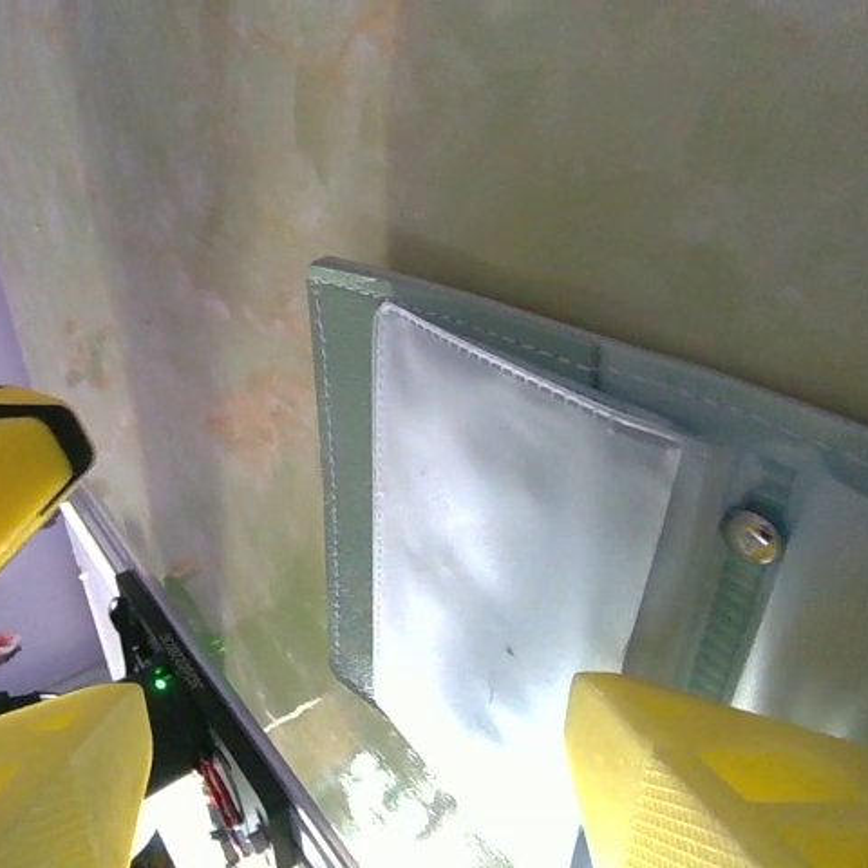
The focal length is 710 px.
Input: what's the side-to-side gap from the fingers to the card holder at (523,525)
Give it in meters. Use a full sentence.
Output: The lateral move that lines the hand up with the card holder at (523,525) is 0.023 m right.
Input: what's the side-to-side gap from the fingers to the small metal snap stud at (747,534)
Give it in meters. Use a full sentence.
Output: The lateral move that lines the hand up with the small metal snap stud at (747,534) is 0.043 m right.
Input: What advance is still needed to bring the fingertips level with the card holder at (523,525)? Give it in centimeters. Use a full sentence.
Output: The gripper's remaining advance to be level with the card holder at (523,525) is 1.5 cm.
